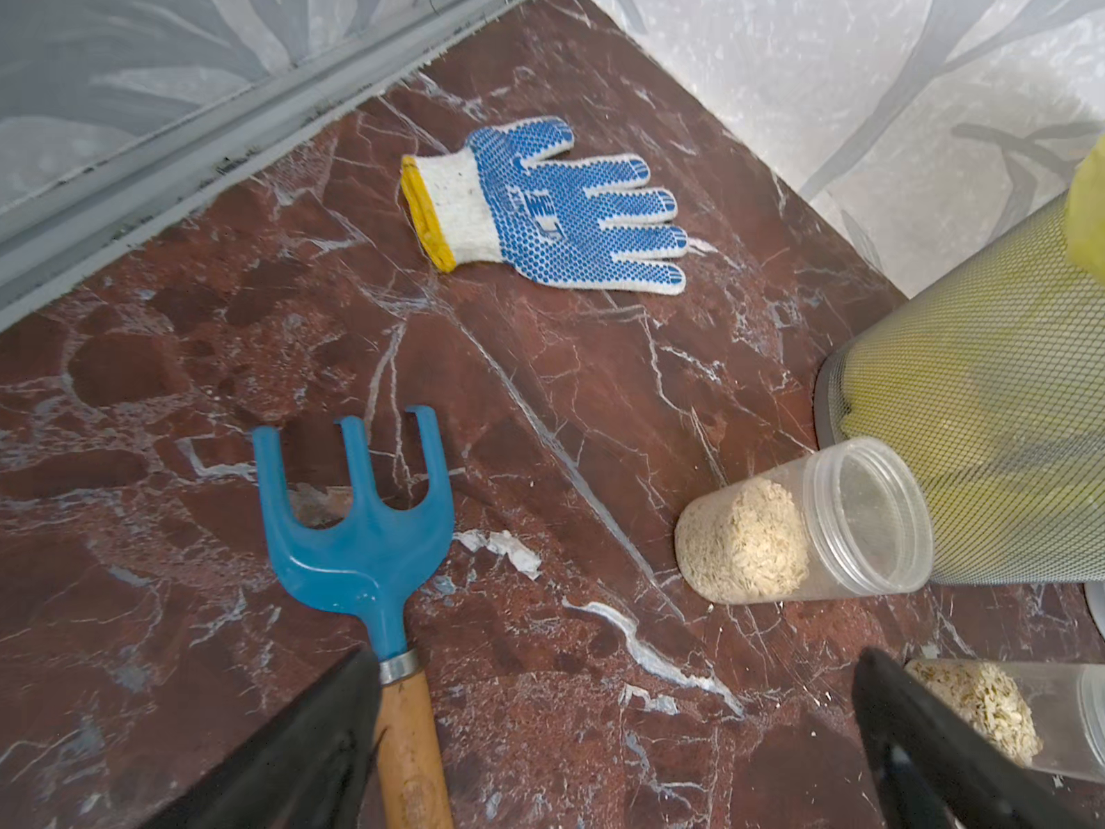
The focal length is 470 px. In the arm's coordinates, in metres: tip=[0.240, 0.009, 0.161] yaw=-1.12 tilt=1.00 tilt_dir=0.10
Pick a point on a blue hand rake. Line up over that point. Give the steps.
Blue hand rake: pixel (360, 529)
Going straight down, the gripper lands at: (464, 658)
Error right in the image ≈ -0.054 m
Error up in the image ≈ 0.046 m
Image right, in the arm's axes = (cos(yaw), sin(yaw)) = (cos(-1.12), sin(-1.12)) = (0.436, -0.900)
Image up, in the arm's axes = (-sin(yaw), cos(yaw)) = (0.900, 0.436)
Move = error right × image right + error up × image up = -0.054 × (0.436, -0.900) + 0.046 × (0.900, 0.436) = (0.018, 0.069) m
Target = tip + move = (0.240, 0.009) + (0.018, 0.069) = (0.258, 0.078) m
Distance to move = √(0.018² + 0.069²) = 0.071 m
Lined up before the move (within 0.02 m)? 0.071 ≥ 0.02, so no
